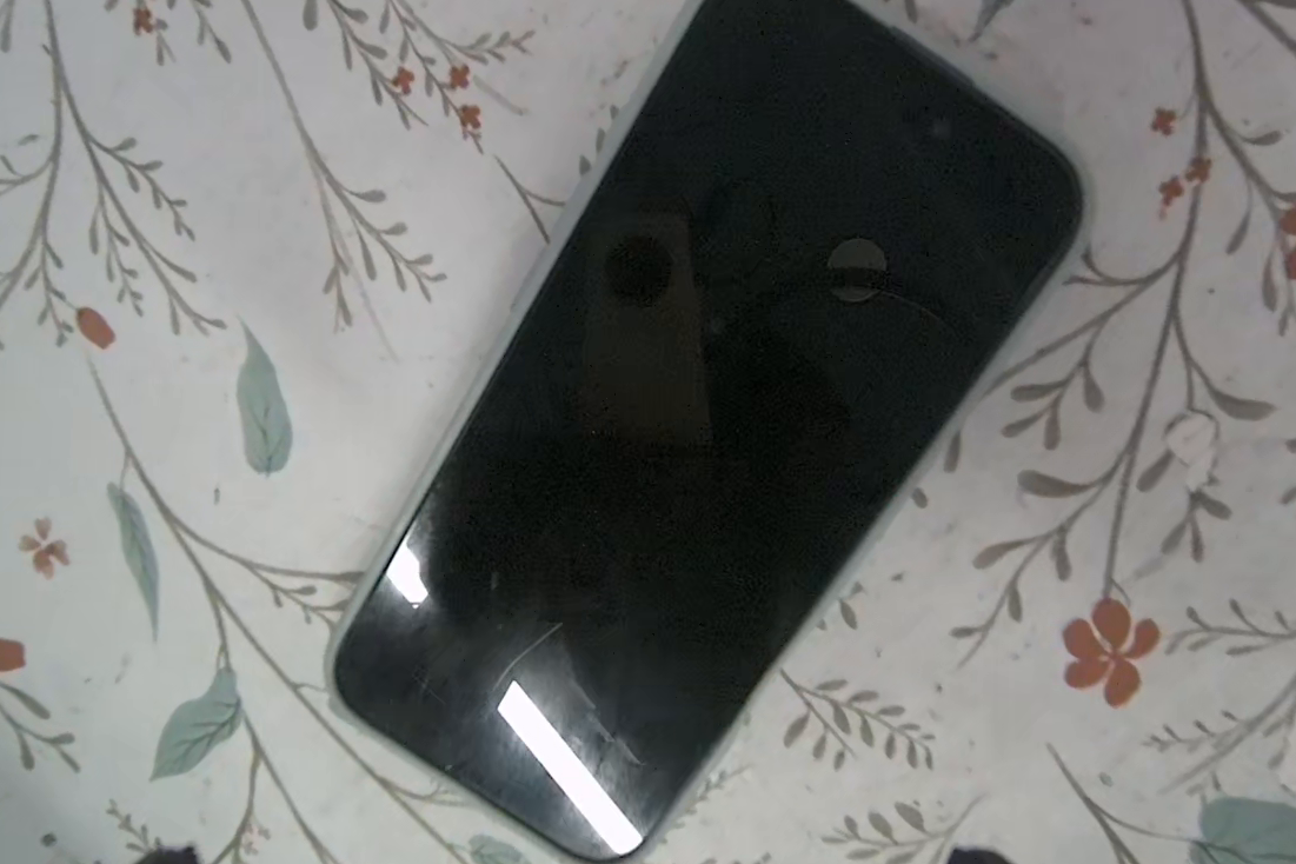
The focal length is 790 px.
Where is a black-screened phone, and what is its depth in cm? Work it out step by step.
Position in the image: (712, 404)
Edge pixels: (526, 306), (870, 528)
Apparent size = sqrt((870 - 526)^2 + (528 - 306)^2) = 409 px
Actual size ≈ 6.9 cm
Distance from the camera = focal length * actual size / apparent size = 790 * 6.9 / 409 = 13.3 cm
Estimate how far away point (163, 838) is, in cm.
17.0
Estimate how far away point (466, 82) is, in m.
0.137
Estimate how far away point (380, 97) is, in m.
0.139
